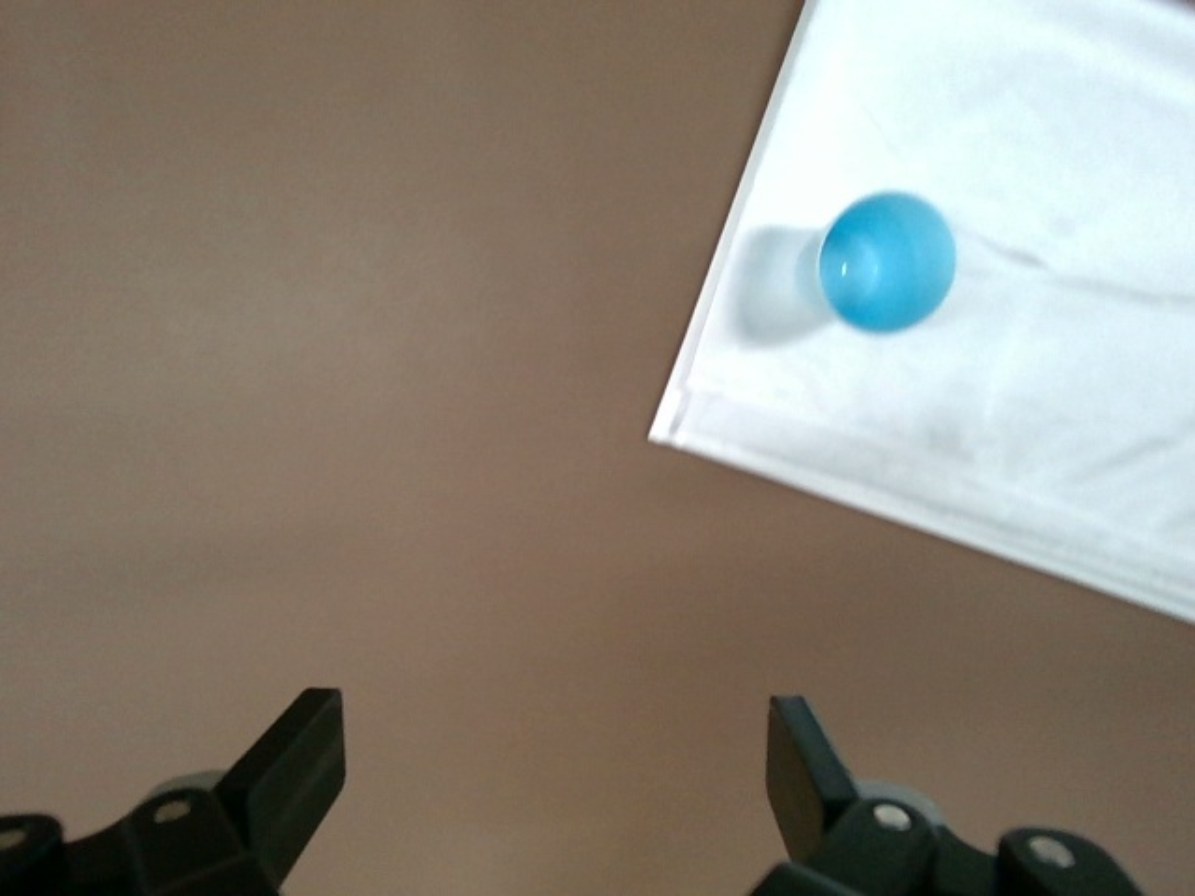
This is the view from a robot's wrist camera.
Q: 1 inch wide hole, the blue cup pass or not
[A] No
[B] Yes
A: [A]
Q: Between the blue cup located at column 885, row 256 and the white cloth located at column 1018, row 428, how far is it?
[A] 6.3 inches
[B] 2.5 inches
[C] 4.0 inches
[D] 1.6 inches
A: [A]
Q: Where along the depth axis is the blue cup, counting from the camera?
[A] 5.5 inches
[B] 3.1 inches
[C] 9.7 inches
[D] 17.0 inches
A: [D]
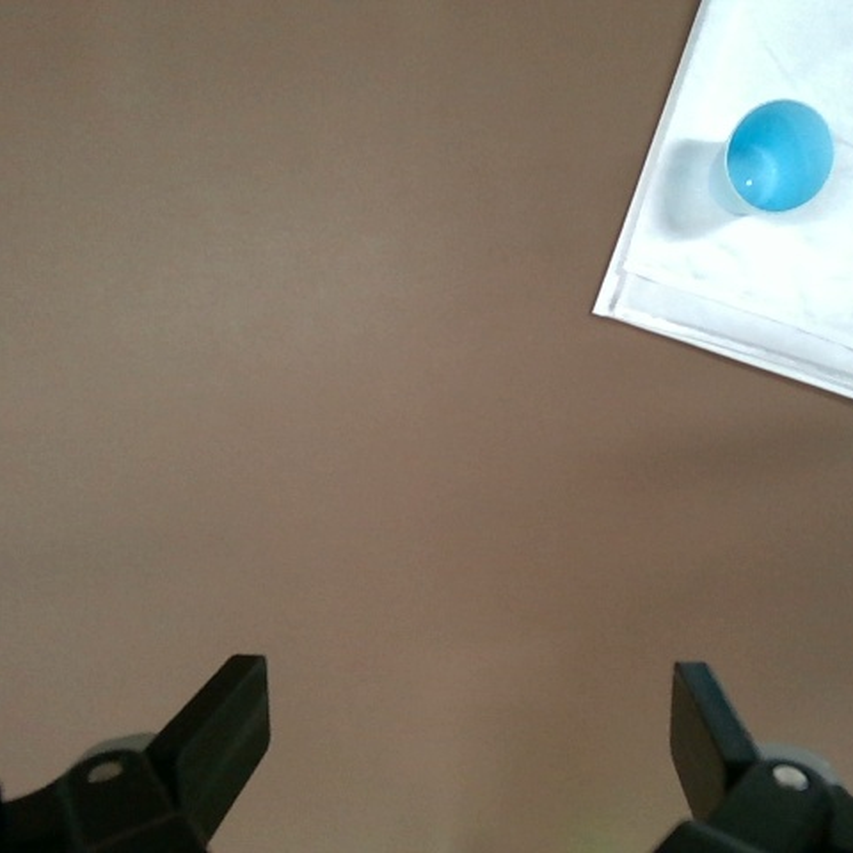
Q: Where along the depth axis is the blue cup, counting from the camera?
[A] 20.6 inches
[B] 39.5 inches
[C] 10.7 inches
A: [A]
